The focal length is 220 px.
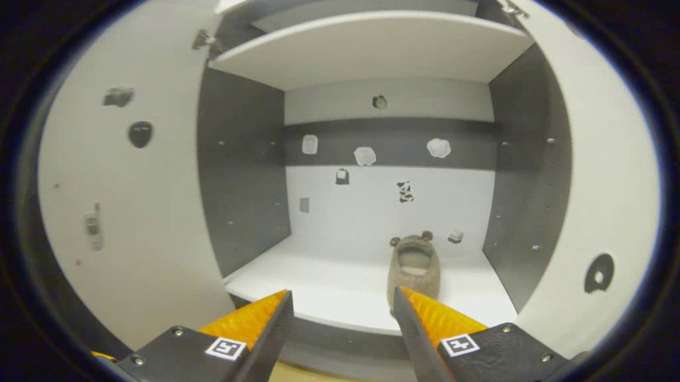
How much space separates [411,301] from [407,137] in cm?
39.7

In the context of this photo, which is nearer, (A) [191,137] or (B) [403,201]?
(A) [191,137]

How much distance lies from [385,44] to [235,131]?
318mm

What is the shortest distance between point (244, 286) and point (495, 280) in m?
0.465

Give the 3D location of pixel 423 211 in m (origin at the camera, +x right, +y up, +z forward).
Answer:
(0.190, -0.050, 0.456)

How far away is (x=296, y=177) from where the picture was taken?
54.6cm

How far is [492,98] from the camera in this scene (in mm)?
342

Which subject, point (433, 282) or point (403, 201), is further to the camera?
point (403, 201)

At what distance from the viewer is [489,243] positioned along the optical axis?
1.251 ft

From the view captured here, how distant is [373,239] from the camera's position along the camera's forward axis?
51.0 cm

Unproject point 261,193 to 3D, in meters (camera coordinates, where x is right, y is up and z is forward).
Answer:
(-0.175, -0.003, 0.455)

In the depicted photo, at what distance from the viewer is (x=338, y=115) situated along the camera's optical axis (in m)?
0.477

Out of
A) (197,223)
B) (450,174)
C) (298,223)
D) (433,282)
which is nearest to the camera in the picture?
(433,282)

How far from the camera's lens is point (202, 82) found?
0.256m

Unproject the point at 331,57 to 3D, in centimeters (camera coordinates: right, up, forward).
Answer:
(-1.5, 27.7, 31.7)

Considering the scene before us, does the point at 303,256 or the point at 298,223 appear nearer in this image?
the point at 303,256

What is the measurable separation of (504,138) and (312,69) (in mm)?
411

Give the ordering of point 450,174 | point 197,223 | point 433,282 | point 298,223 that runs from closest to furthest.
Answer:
point 433,282 < point 197,223 < point 450,174 < point 298,223

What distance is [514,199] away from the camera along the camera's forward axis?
0.284 metres

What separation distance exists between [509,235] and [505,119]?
0.247 metres

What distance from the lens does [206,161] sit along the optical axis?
298mm

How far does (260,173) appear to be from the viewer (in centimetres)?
44.9

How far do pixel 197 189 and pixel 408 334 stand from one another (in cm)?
33.7
